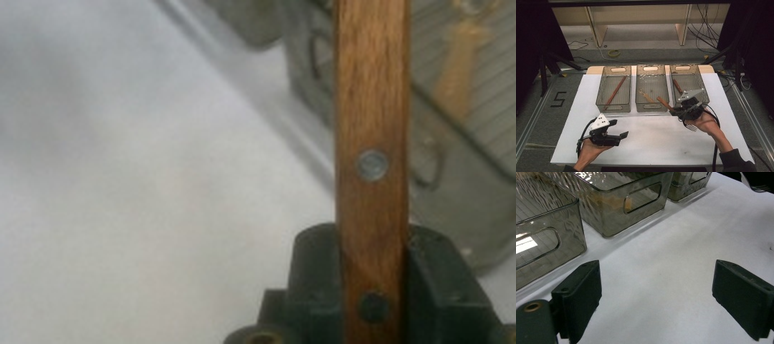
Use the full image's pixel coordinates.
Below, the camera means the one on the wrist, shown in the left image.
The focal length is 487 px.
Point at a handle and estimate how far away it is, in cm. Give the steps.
Pixel: (371, 130)
Edges: (336, 161), (405, 161)
Size in the image = 405 - 336 = 69 px
True size ≈ 1.2 cm
Depth = focal length * true size / size in the image = 487 * 1.2 / 69 = 8.5 cm
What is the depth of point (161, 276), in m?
0.223
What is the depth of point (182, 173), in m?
0.249
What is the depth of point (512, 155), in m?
0.243
